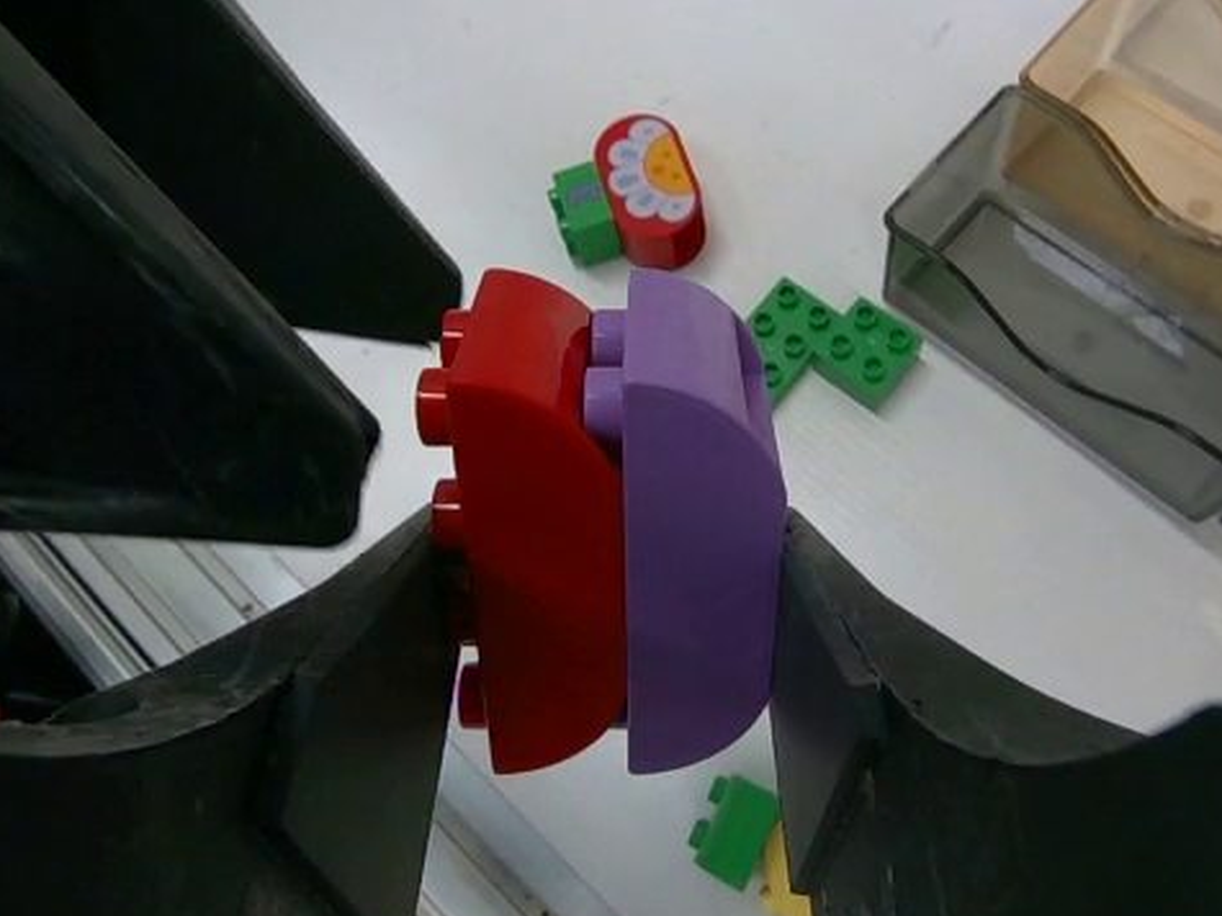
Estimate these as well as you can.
Euclidean distance the purple brick at pixel (701, 526) to the tray at pixel (1092, 333): 34.3 cm
which farther the red brick at pixel (513, 539) or the green brick at pixel (737, 827): the green brick
sensor-to-tray distance: 41.1 cm
the purple brick at pixel (701, 526) tip-to-tip length: 6.5 cm
width across the purple brick at pixel (701, 526): 1.9 cm
